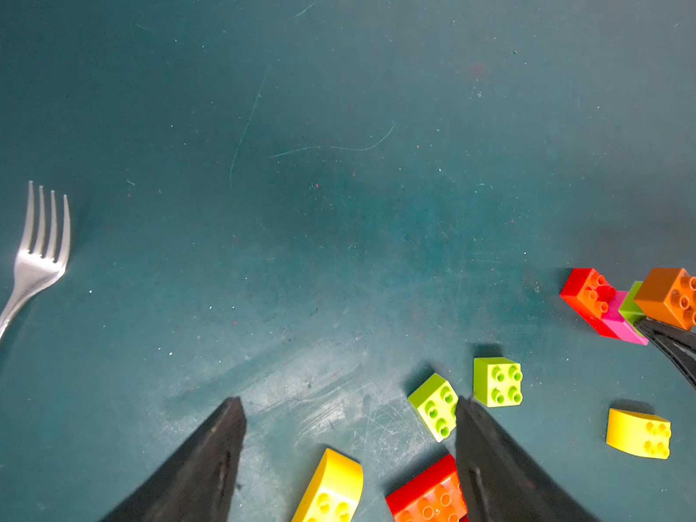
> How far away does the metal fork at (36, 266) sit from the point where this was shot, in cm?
approximately 18.2 cm
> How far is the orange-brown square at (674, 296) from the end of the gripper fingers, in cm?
approximately 25.8 cm
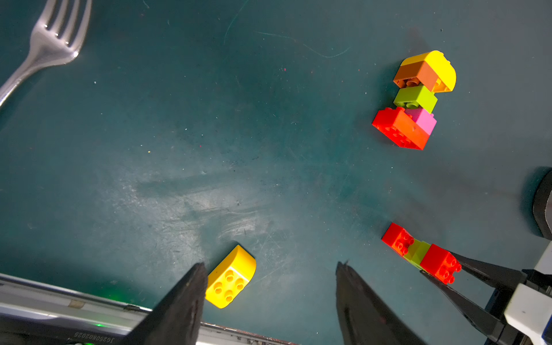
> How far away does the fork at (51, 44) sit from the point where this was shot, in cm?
approximately 14.2 cm
